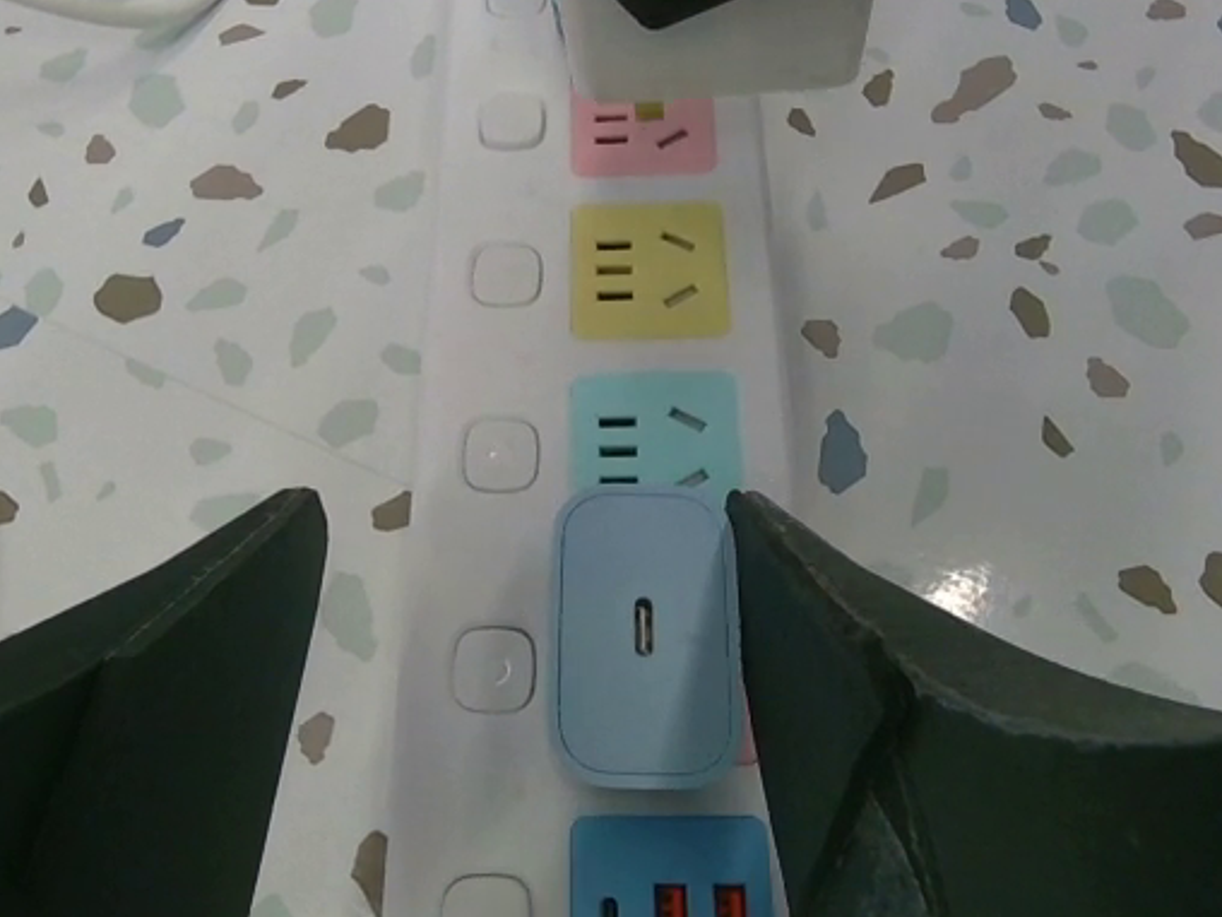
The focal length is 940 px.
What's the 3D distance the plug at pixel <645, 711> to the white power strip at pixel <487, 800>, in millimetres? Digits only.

53

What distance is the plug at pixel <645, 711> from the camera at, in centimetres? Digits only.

13

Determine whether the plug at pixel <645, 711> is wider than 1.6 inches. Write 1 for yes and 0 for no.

0

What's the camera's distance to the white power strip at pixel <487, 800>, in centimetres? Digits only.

16

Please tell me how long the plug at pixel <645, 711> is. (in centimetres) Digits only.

4

